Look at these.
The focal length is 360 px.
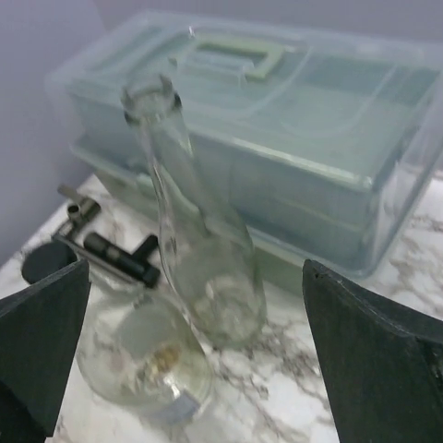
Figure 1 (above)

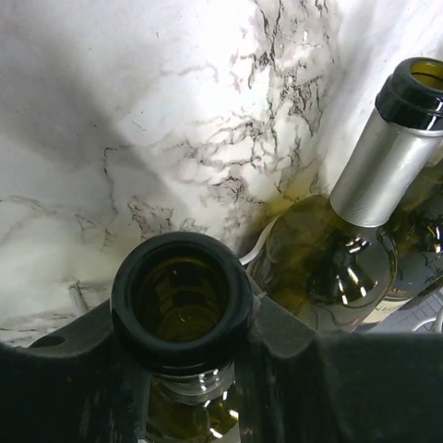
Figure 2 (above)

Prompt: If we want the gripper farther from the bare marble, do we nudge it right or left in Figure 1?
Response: left

